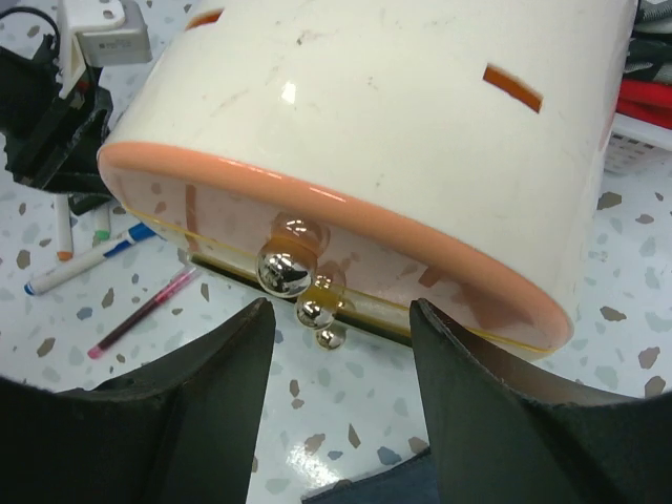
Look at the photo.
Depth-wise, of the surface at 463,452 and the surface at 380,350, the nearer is the surface at 463,452.
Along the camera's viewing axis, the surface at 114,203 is 0.419 m out.
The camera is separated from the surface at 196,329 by 0.369 m.
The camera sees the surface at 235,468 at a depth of 0.102 m.
